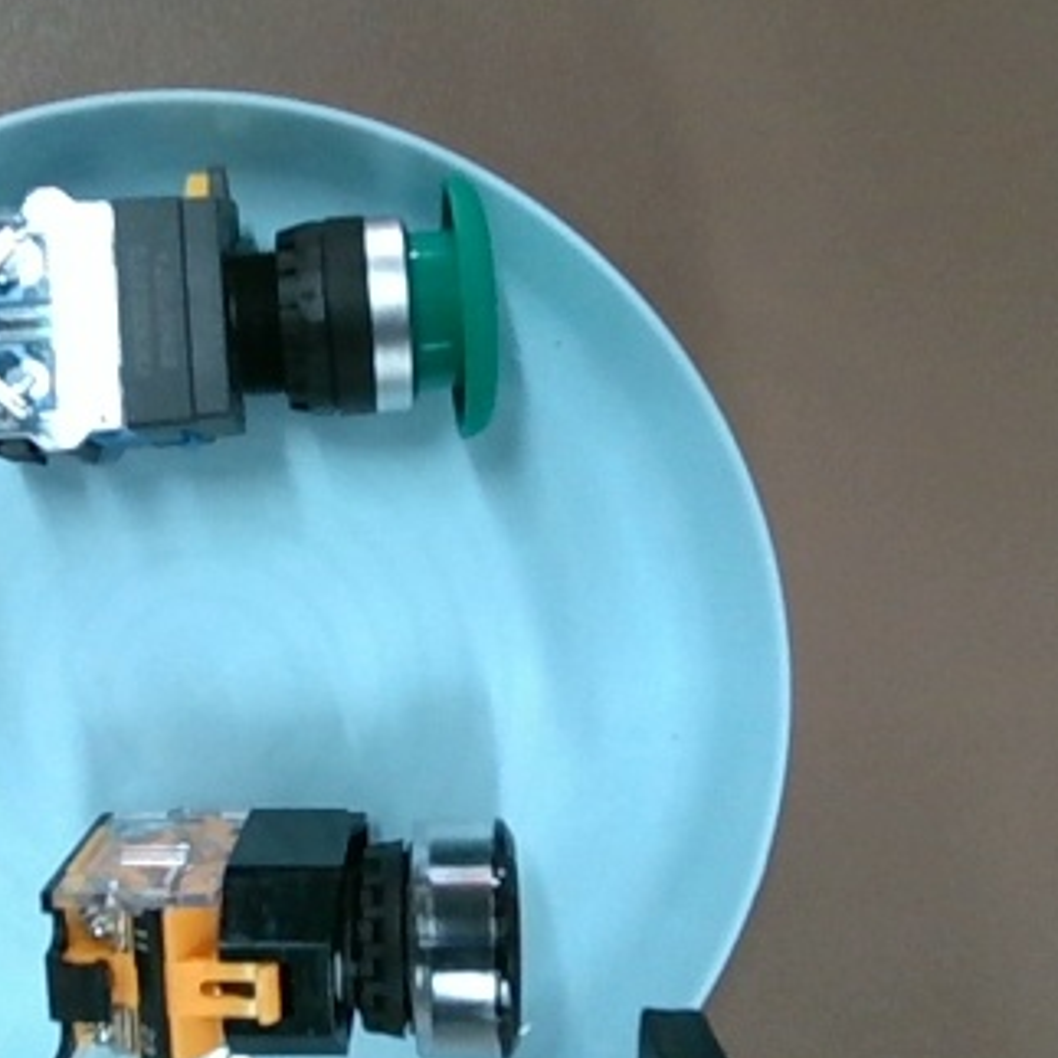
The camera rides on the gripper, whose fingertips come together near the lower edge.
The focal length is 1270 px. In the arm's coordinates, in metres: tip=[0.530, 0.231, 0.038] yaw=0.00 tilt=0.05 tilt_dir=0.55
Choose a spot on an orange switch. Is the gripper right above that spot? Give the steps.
Orange switch: pixel (280, 948)
Going straight down, the gripper lands at: (279, 1010)
Gap right in the image ≈ 0.000 m
Gap up in the image ≈ 0.008 m
Image right, in the arm's axes = (cos(yaw), sin(yaw)) = (cos(0.00), sin(0.00)) = (1.000, 0.000)
Image up, in the arm's axes = (-sin(yaw), cos(yaw)) = (0.000, 1.000)
Move = gap right * image right + gap up * image up = 0.000 * (1.000, 0.000) + 0.008 * (0.000, 1.000) = (0.000, 0.008) m
New position = tip + move = (0.530, 0.231) + (0.000, 0.008) = (0.530, 0.239) m
Length of the move = sqrt(0.000^2 + 0.008^2) = 0.008 m
Lined up (within 0.02 m)? 0.008 < 0.02, so yes
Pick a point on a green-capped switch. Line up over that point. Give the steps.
Green-capped switch: pixel (214, 316)
Going straight down, the gripper lands at: (279, 1010)
Gap right in the image ≈ -0.007 m
Gap up in the image ≈ 0.096 m
Image right, in the arm's axes = (cos(yaw), sin(yaw)) = (cos(0.00), sin(0.00)) = (1.000, 0.000)
Image up, in the arm's axes = (-sin(yaw), cos(yaw)) = (0.000, 1.000)
Move = gap right * image right + gap up * image up = -0.007 * (1.000, 0.000) + 0.096 * (0.000, 1.000) = (-0.007, 0.096) m
New position = tip + move = (0.530, 0.231) + (-0.007, 0.096) = (0.523, 0.327) m
Length of the move = sqrt((-0.007)^2 + 0.096^2) = 0.096 m
Lined up before the move (within 0.02 m)? 0.096 >= 0.02, so no
